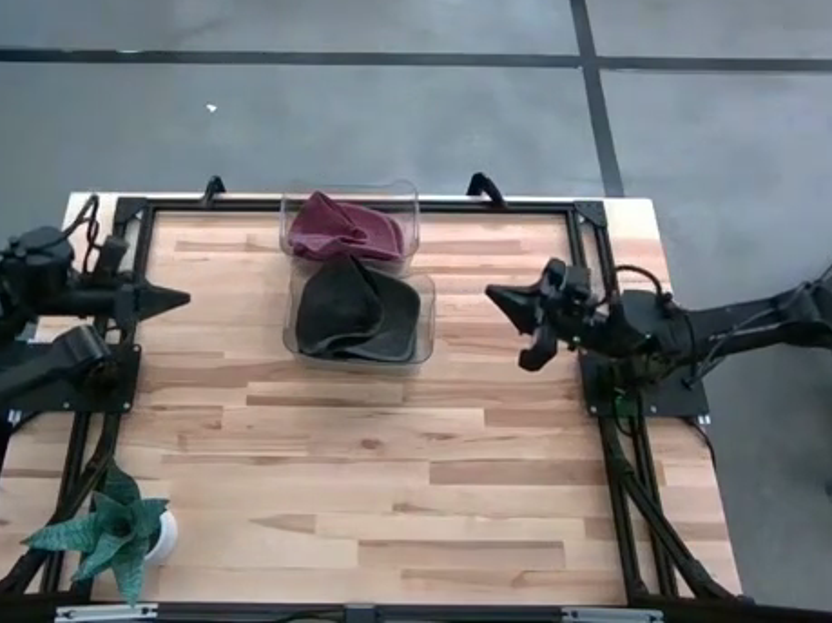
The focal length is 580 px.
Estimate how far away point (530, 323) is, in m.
0.79
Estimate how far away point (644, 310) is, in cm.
71.0
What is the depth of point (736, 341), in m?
0.85
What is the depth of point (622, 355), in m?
0.78
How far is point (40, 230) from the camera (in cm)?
71.1
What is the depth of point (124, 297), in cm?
72.1
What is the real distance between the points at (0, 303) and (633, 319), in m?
0.78
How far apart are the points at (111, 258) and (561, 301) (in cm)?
61.2
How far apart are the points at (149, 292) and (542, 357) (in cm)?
53.5
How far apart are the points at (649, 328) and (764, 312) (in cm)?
20.4
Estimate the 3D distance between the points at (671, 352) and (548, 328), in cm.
17.5
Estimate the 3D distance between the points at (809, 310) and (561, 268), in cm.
31.4
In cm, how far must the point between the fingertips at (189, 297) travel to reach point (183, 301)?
1.2
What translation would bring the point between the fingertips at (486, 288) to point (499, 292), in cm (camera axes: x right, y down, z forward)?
1.5, 0.5, -1.2
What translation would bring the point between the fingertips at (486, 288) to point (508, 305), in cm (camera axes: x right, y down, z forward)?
2.8, 2.3, -1.2
